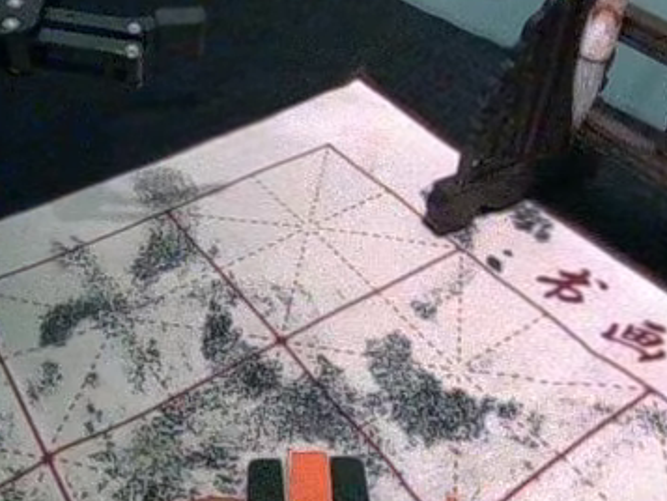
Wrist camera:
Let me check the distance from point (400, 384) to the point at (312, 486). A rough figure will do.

131mm.

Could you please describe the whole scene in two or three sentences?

A pale sheet printed with a red grid, dashed guide lines and dark ink-like patterns lies on a dark surface, with red Chinese characters near its right side. A dark, carved-looking stand rises at the upper right, with a pale, brush-like tip hanging beside it. An orange and black part shows at the bottom edge, and a black mechanical-looking object is at the upper left.

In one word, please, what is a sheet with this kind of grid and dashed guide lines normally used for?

Calligraphy

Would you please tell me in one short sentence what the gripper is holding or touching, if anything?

The gripper does not appear to be holding anything.

